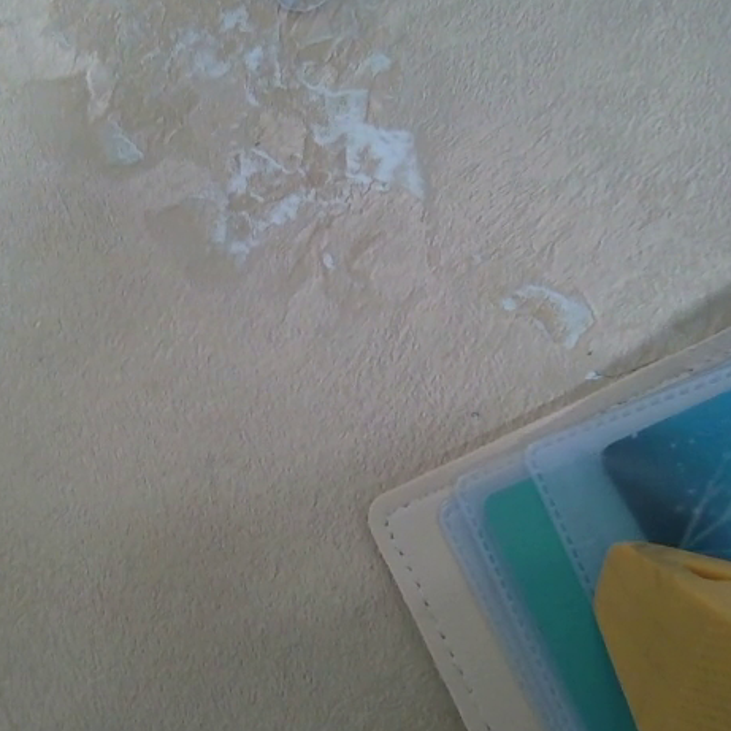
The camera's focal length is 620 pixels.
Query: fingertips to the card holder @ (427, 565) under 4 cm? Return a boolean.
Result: true
